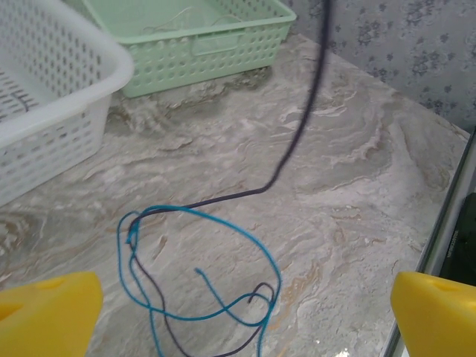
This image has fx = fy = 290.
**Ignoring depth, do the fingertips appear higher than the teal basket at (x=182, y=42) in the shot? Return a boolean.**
False

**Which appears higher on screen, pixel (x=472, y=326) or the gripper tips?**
The gripper tips

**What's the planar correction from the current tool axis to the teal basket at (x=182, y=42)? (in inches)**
left 2.8 / up 2.7

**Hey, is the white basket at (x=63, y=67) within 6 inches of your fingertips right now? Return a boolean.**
False

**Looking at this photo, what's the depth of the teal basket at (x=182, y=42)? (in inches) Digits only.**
12.8

